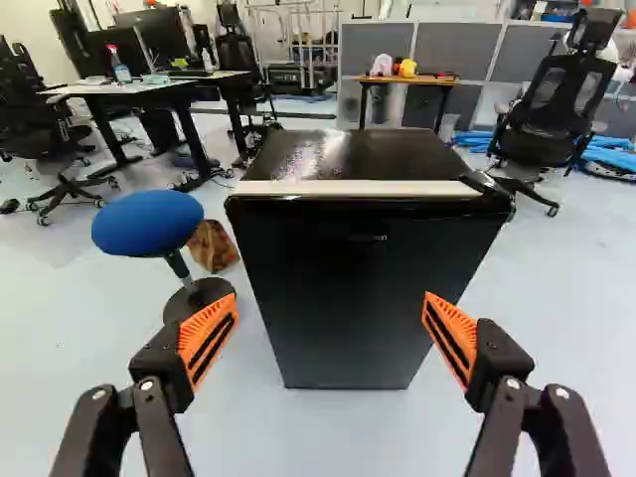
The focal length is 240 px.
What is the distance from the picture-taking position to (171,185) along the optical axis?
2213 millimetres

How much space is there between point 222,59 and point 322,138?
7.496ft

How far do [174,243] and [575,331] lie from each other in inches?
66.10

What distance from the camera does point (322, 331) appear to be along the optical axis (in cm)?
61.8

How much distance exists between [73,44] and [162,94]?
10.498ft

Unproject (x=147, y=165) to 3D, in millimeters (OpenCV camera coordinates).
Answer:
(-1980, -907, 2595)

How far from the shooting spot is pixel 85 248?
4.979ft

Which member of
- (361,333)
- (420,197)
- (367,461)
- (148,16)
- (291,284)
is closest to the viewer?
(420,197)

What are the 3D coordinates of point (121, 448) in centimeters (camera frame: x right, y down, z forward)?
(-9.1, 8.9, 10.1)

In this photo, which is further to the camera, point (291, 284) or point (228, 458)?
point (228, 458)

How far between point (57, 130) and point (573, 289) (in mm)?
3258

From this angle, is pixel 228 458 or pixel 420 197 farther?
pixel 228 458

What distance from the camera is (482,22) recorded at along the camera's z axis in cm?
215.9

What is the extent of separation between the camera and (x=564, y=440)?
3.22 inches

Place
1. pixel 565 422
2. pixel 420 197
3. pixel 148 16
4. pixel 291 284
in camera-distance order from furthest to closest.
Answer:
pixel 148 16
pixel 291 284
pixel 420 197
pixel 565 422

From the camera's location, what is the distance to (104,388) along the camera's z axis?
4.10 inches

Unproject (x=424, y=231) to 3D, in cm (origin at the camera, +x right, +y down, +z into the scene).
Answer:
(16.5, -2.8, 40.2)

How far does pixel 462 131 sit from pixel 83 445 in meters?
3.49

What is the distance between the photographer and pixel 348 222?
393 mm

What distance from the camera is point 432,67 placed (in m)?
2.49

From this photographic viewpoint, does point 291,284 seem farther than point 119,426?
Yes

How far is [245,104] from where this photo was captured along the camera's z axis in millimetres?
2431

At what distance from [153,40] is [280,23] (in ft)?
16.88
